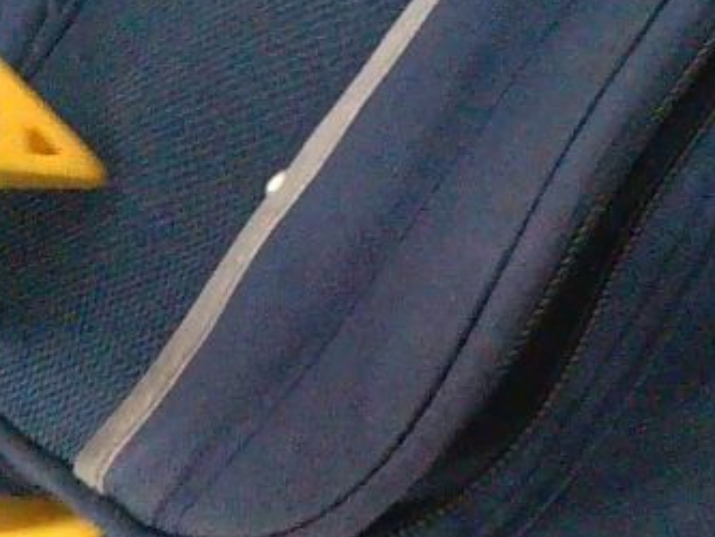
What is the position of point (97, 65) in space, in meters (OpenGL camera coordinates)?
(-0.054, 0.042, -0.180)

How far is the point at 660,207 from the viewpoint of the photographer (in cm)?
12.4

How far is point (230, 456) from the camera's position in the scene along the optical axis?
0.430 ft

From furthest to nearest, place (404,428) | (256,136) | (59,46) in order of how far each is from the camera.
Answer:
1. (59,46)
2. (256,136)
3. (404,428)

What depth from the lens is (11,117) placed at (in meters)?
0.155

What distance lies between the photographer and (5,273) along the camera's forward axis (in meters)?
0.168

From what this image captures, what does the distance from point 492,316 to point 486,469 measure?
2.6cm

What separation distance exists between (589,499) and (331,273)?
5.4 cm

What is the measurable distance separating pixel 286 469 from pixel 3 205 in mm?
90

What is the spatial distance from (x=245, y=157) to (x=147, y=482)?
0.059m

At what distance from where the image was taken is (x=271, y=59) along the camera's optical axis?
0.158 meters

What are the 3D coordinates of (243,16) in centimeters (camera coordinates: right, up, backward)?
(-2.2, 4.8, -16.5)

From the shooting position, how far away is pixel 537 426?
12.6cm

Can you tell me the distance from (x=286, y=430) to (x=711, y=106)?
7.9 centimetres

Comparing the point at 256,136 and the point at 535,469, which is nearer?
the point at 535,469

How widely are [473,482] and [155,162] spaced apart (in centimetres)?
8.4

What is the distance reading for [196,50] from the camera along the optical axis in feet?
0.549

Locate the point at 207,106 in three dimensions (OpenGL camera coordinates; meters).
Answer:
(-0.028, 0.030, -0.161)

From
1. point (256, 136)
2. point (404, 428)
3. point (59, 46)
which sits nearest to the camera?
point (404, 428)

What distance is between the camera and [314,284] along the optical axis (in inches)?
5.23

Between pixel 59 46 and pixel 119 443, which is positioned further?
pixel 59 46

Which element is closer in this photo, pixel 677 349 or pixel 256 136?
pixel 677 349

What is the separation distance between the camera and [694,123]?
125mm
